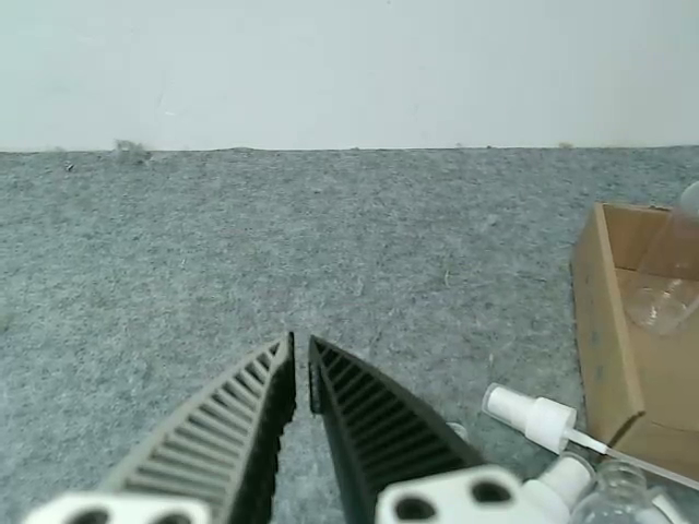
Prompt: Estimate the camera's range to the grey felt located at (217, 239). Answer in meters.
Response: roughly 0.469 m

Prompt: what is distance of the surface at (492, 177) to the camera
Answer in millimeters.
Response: roughly 520 mm

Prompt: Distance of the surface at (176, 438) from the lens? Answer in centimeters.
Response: roughly 9.2 cm

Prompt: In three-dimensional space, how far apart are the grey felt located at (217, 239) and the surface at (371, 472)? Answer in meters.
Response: roughly 0.410 m

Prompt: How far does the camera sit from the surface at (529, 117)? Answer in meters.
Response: roughly 0.561 m

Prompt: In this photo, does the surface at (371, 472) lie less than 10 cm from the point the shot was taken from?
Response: yep

